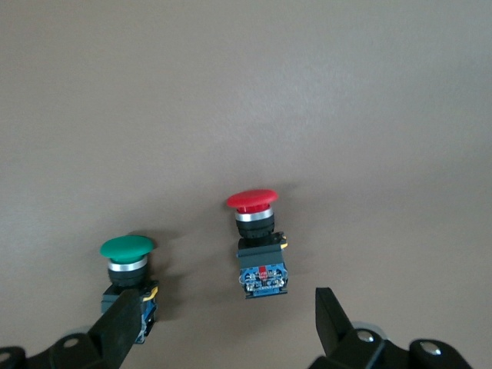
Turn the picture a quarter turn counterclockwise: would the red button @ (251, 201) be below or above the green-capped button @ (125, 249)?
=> above
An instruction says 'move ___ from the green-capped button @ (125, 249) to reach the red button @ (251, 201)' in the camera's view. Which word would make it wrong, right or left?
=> left
